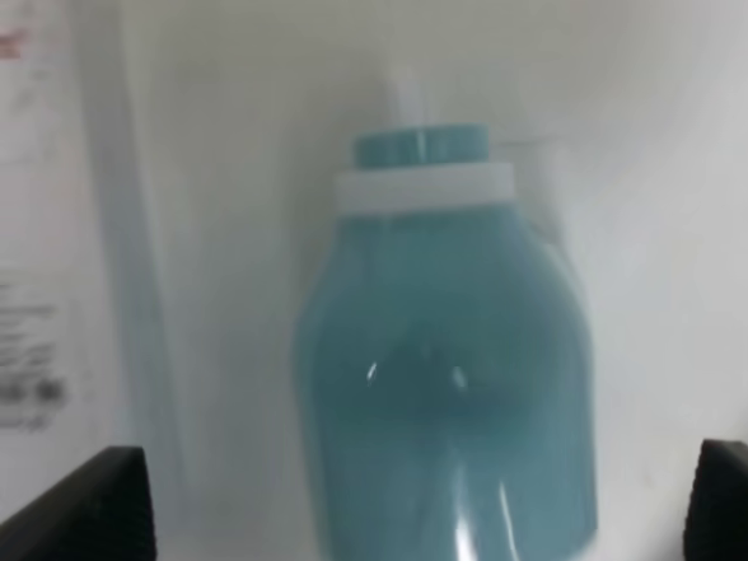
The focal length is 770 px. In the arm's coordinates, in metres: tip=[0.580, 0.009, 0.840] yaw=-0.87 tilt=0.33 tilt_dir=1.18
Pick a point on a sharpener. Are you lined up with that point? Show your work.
Sharpener: at (445, 380)
Where the gripper would land: (458, 384)
Error right in the picture ≈ -0.003 m
Error up in the picture ≈ 0.001 m
Picture right, in the arm's axes = (cos(yaw), sin(yaw)) = (cos(-0.87), sin(-0.87)) = (0.645, -0.764)
Picture up, in the arm's axes = (-sin(yaw), cos(yaw)) = (0.764, 0.645)
Move = error right × picture right + error up × picture up = -0.003 × (0.645, -0.764) + 0.001 × (0.764, 0.645) = (-0.001, 0.003) m
Target = tip + move = (0.580, 0.009) + (-0.001, 0.003) = (0.579, 0.012) m
Distance to move = √((-0.001)² + 0.003²) = 0.003 m
Lined up (within 0.02 m)? 0.003 < 0.02, so yes
